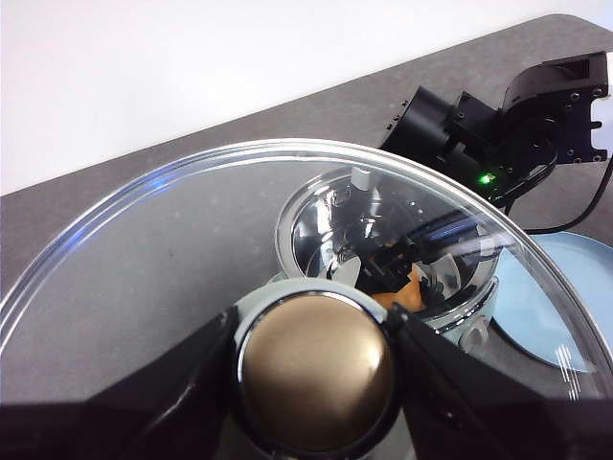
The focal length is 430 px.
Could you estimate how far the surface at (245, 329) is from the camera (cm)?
11.1cm.
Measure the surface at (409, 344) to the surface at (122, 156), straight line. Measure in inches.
33.3in.
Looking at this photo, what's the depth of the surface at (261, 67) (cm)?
84.3cm.
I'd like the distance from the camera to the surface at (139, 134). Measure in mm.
820mm.
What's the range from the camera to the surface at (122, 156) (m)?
0.836m.
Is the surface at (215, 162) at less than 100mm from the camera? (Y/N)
N.
